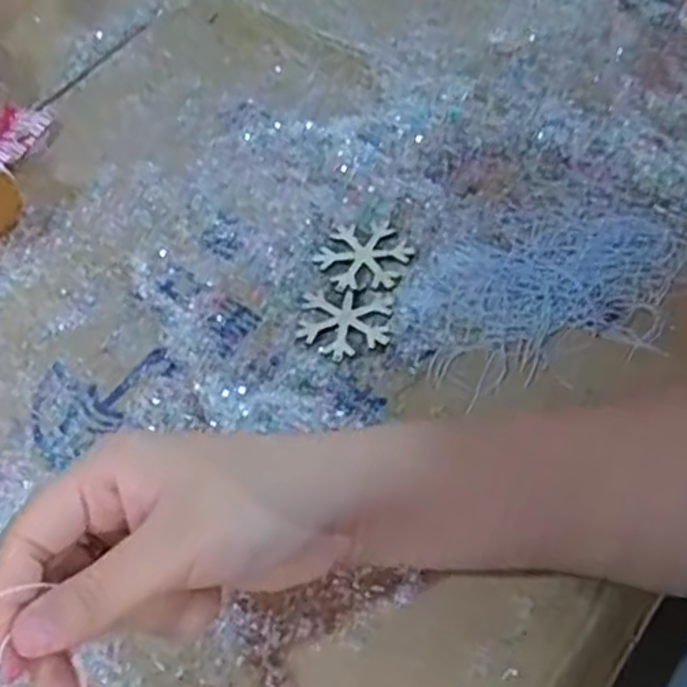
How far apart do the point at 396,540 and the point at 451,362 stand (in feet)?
0.51

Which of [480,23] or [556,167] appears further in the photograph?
[480,23]

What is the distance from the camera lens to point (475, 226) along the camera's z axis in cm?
50.0

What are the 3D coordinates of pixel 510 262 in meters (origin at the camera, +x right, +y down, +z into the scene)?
(0.095, -0.046, 0.476)

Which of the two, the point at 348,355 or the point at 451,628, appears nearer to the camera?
the point at 451,628

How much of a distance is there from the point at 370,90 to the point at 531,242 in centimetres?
17.0

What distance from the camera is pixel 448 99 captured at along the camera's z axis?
55.8 centimetres

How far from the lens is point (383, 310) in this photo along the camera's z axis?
0.46 m

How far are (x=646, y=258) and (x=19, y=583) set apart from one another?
36.8 cm

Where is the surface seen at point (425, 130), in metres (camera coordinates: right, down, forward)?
(0.053, -0.137, 0.538)

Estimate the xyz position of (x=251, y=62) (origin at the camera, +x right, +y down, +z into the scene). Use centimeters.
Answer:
(-6.5, -19.9, 59.0)

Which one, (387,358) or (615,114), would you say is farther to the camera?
(615,114)

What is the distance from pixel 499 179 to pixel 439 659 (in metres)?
0.29

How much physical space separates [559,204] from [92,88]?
33.6 cm

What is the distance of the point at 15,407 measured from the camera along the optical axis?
1.494ft

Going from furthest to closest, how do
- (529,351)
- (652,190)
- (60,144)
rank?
(60,144)
(652,190)
(529,351)

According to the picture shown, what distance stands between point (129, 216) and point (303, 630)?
0.28 m

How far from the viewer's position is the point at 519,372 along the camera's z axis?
0.44 m

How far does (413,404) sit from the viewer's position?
0.44 metres

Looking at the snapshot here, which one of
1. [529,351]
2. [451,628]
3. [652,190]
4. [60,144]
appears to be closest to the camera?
[451,628]

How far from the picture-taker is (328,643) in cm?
37.6

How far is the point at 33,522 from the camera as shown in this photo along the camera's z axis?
10.82 inches

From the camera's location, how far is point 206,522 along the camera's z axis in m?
0.28
